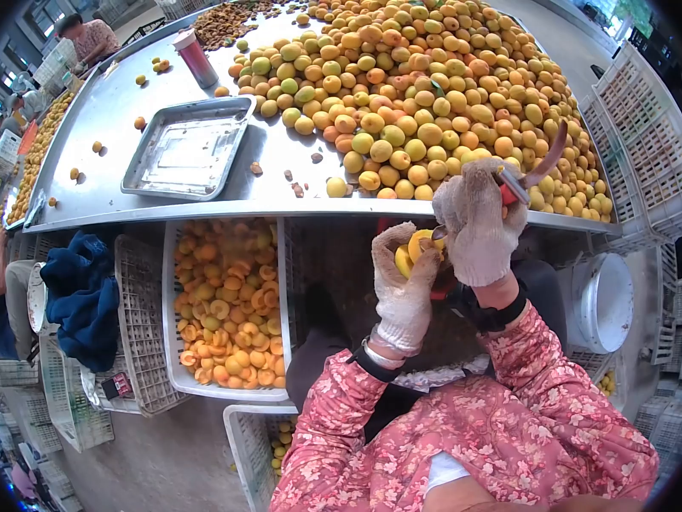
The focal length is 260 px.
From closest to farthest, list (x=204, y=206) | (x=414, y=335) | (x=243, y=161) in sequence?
(x=414, y=335), (x=204, y=206), (x=243, y=161)

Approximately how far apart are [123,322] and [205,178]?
0.439 metres

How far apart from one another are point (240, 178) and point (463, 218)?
1.451ft

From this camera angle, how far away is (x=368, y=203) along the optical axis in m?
0.433

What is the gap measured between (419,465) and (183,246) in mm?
719

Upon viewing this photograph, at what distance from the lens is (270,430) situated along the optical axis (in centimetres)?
73.5

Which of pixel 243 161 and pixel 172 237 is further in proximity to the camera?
pixel 172 237

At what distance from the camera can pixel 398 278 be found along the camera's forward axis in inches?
11.36

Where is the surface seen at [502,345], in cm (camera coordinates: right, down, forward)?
(19.1, 10.5, 25.3)

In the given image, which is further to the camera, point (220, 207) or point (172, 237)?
point (172, 237)

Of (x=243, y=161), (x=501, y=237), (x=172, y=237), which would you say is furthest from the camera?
(x=172, y=237)

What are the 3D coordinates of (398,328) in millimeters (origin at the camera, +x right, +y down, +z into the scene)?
(64, 81, 279)

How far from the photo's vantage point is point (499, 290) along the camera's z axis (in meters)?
0.227

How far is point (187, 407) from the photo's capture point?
29.30 inches

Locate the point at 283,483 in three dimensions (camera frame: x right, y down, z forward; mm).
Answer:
(-63, 257, 206)

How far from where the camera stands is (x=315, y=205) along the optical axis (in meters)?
0.443

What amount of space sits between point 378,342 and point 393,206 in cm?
22.6

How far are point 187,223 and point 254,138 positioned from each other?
1.006ft

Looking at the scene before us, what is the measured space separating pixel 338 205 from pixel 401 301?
0.218 meters

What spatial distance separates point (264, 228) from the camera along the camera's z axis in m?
0.640

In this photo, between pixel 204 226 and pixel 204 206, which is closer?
pixel 204 206

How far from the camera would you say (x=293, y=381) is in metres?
0.395

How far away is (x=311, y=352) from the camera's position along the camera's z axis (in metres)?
0.442
